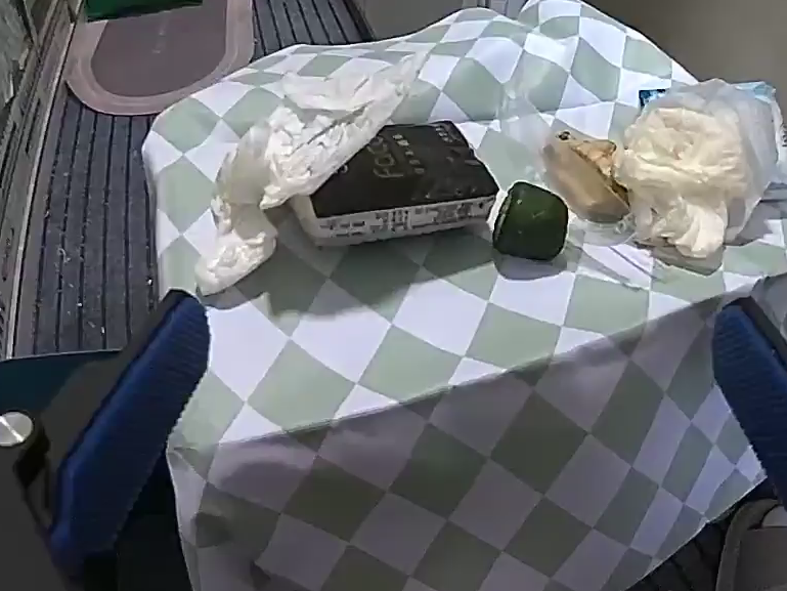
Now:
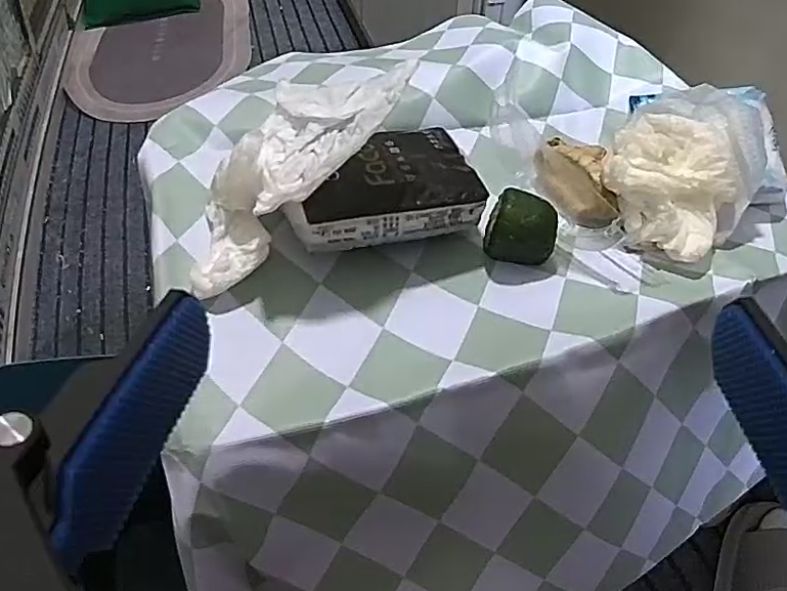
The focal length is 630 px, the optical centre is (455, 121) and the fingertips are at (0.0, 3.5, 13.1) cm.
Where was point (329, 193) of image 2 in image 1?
[337, 186]
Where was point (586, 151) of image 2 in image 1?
[596, 145]
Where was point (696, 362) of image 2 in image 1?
[703, 360]
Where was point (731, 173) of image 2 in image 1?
[741, 169]
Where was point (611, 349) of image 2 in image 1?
[622, 346]
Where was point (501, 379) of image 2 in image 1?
[512, 376]
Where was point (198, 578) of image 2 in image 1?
[202, 577]
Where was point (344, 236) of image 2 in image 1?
[352, 230]
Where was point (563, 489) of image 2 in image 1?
[572, 487]
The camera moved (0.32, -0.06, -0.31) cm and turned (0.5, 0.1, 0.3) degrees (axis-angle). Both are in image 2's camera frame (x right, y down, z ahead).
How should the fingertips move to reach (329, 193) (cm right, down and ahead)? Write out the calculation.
Match in image 1: (337, 186)
Lens distortion: small
Without the rotation = (337, 186) rotated by (-0.5, -0.1, -0.3) degrees = (336, 192)
Parallax in x = 336 - 329 = 7 px, too small to triangulate
Estimated depth ≈ 22.7 cm
Right of the camera = (x - centre x) × depth / focal length = (329 - 455) × 22.7 / 630 = -4.5 cm
Down from the camera = (y - centre y) × depth / focal length = (193 - 121) × 22.7 / 630 = 2.6 cm
Offset = (right, down, depth) - fingertips = (-4.5, 2.6, 22.7) - (0.0, 3.5, 13.1) = (-4.5, -0.9, 9.6) cm
Would closing now pinch that exact spot? no
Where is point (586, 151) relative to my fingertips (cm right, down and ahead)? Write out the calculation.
Match in image 1: (596, 145)
Lens distortion: small
Without the rotation = (596, 145) rotated by (-0.5, -0.1, -0.3) degrees = (595, 150)
Parallax in x = 595 - 586 = 9 px, too small to triangulate
Estimated depth ≈ 28.0 cm
Right of the camera ≈ 6.0 cm
Down from the camera ≈ 1.4 cm
Offset = (right, down, depth) - fingertips = (6.0, 1.4, 28.0) - (0.0, 3.5, 13.1) = (6.0, -2.1, 14.9) cm
Would closing now pinch that exact spot? no
